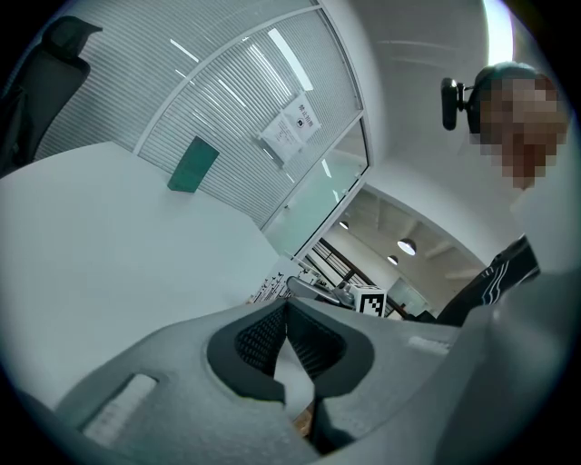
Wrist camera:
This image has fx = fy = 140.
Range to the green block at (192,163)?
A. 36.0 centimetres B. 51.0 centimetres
B.
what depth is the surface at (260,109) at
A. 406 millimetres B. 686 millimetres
B.
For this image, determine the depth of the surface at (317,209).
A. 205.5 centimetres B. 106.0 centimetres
A.
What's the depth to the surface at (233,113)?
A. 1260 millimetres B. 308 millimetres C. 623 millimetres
C.
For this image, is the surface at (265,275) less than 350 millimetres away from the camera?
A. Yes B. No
B.
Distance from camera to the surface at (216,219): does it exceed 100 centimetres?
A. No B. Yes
A.
